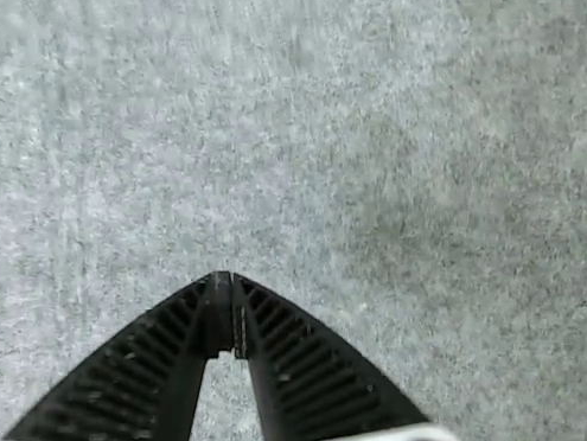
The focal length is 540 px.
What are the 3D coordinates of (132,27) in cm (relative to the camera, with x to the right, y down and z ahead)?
(-6.3, -7.5, 20.4)

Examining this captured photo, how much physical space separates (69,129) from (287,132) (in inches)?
3.34

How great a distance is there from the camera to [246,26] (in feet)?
0.667

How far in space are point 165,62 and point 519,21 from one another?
0.132m

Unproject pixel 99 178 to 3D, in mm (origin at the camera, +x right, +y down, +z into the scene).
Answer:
(-75, -16, 202)

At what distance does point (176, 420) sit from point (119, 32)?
0.160 meters

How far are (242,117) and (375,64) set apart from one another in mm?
53

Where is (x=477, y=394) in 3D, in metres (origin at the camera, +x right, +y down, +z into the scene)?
(0.063, 0.060, 0.196)

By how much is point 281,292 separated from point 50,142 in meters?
0.106

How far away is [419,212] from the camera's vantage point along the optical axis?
0.652 ft

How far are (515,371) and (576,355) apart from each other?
0.84 inches

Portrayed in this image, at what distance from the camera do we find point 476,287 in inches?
7.76

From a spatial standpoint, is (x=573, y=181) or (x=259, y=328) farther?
(x=573, y=181)

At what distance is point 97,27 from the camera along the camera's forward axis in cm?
20.5

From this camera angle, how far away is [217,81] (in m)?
0.203

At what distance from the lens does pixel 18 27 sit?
20.6cm

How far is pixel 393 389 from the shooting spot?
0.093 meters

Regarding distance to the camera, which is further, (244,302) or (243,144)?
(243,144)

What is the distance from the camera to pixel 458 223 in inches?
7.80

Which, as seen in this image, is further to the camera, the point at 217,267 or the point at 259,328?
the point at 217,267

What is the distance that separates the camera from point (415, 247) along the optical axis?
0.198 m
